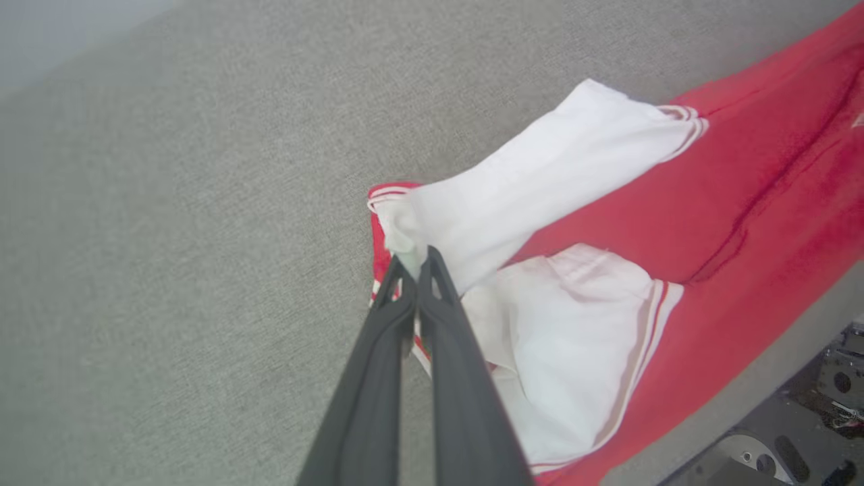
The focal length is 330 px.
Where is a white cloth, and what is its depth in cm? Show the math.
Position in the image: (568, 312)
Endpoints: (554, 256), (622, 415)
Apparent size = √((622 − 554)² + (415 − 256)²) = 173 px
True size ≈ 9.3 cm
Depth = focal length × true size / apparent size = 330 × 9.3 / 173 = 17.7 cm
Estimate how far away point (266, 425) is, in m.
0.182
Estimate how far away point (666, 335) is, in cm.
18.6
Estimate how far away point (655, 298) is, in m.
0.188
